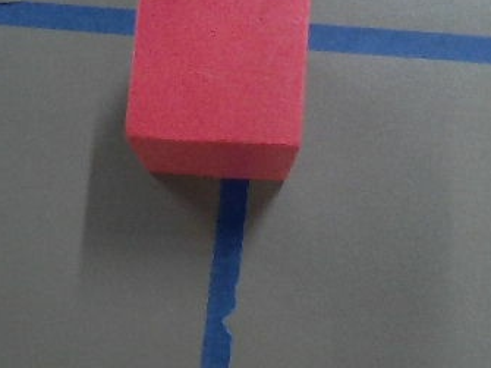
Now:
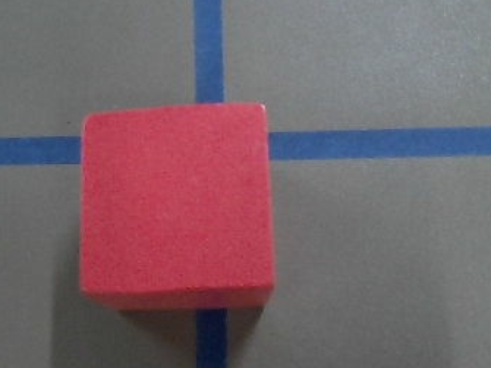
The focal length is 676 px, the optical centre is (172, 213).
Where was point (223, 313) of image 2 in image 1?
[246, 183]
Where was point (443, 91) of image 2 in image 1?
[477, 1]
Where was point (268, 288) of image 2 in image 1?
[294, 150]
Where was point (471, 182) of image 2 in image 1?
[490, 88]
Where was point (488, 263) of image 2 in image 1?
out of view
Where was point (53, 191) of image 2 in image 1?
[100, 57]
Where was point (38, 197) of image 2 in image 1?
[86, 61]
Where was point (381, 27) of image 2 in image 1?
out of view
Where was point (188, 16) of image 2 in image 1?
out of view
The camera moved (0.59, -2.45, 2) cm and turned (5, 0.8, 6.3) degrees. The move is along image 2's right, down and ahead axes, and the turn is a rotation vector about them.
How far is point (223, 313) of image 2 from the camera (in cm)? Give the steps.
In image 1: (246, 183)
Lens distortion: small
Corrected for the turn = (246, 183) rotated by (-5, -0.8, -6.3) degrees = (236, 235)
Shift in y = 235 - 313 = -78 px
Pixels from centre = 235 - 213 = 22 px
Depth = (focal length * move down - pixels from centre * move ahead) / shift = (676 * (-2.45) - 22 * 2) / (-78) = (-1656.2 - 44) / (-78) = -1700.2 / (-78) = 21.8 cm
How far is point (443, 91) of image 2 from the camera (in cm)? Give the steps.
In image 1: (477, 1)
Lens distortion: small
Corrected for the turn = (477, 1) rotated by (-5, -0.8, -6.3) degrees = (437, 35)
Shift in y = 35 - 91 = -56 px
Pixels from centre = 35 - 213 = -178 px
Depth = (focal length * move down - pixels from centre * move ahead) / shift = (676 * (-2.45) - (-178) * 2) / (-56) = (-1656.2 - (-356)) / (-56) = -1300.2 / (-56) = 23.2 cm
